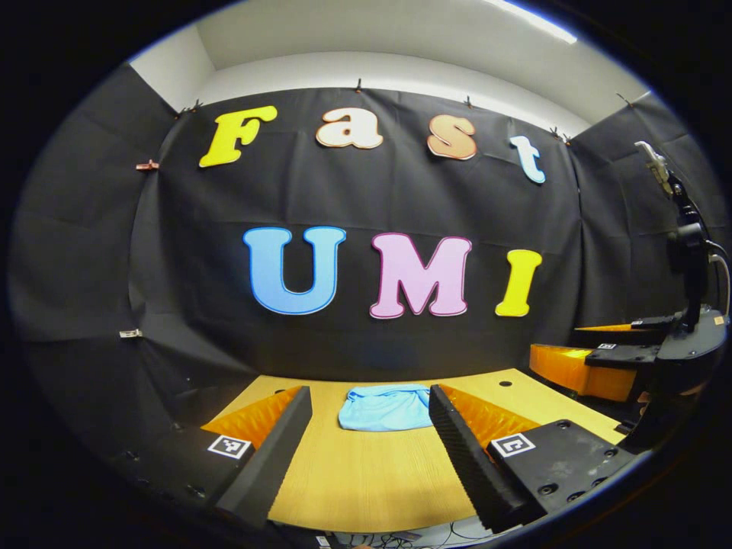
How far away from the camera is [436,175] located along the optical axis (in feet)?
2.588

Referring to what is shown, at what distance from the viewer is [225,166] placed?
0.714 m

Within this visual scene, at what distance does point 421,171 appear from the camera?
30.92 inches

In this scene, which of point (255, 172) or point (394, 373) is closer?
point (255, 172)

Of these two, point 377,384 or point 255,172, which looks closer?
point 255,172

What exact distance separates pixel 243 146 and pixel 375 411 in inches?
45.07

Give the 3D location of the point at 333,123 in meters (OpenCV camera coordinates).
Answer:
(-0.127, -0.642, 0.751)

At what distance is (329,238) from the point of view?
2.495ft

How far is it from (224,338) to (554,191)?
153.0cm

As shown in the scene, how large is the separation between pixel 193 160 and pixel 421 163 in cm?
89.8

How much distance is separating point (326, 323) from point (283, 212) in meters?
0.435

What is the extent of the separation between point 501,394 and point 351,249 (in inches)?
30.68

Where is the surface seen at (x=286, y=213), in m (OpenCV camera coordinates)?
(-0.257, -0.222, 0.744)

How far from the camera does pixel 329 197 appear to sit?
76.1 centimetres

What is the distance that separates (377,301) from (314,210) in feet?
1.285

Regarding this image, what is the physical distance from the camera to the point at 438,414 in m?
0.120

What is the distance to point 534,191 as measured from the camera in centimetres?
80.2

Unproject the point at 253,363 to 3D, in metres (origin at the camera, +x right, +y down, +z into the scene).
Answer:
(-0.434, 0.381, 0.816)

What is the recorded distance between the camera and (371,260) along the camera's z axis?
0.777 meters

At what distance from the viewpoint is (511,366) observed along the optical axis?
86.8cm
